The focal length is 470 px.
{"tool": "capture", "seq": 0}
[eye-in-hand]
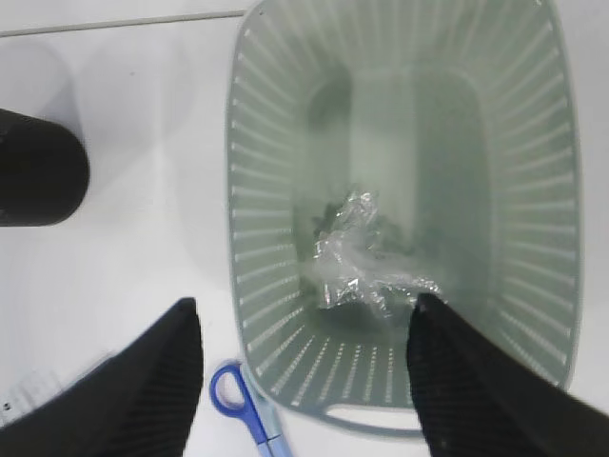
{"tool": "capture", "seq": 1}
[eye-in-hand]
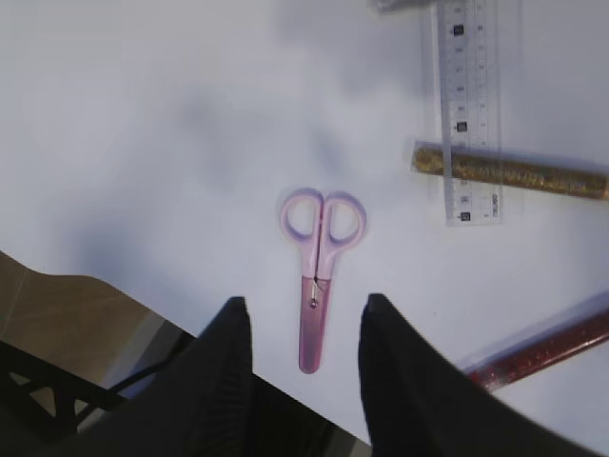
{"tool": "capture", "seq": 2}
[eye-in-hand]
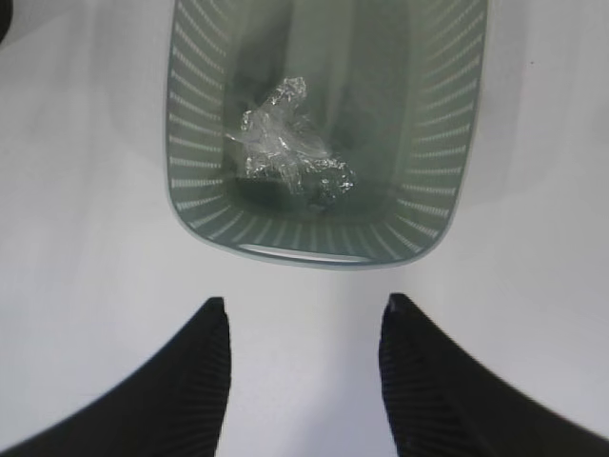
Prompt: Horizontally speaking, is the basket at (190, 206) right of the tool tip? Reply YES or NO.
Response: NO

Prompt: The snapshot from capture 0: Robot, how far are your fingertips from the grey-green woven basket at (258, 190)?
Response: 0.152 metres

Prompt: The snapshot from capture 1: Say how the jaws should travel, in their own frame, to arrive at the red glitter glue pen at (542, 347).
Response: right by 0.141 metres; down by 0.111 metres; forward by 0.111 metres

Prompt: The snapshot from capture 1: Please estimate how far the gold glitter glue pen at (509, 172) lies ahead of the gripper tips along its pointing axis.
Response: 0.137 metres

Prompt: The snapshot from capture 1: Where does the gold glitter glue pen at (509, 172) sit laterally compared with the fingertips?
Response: right by 0.115 metres

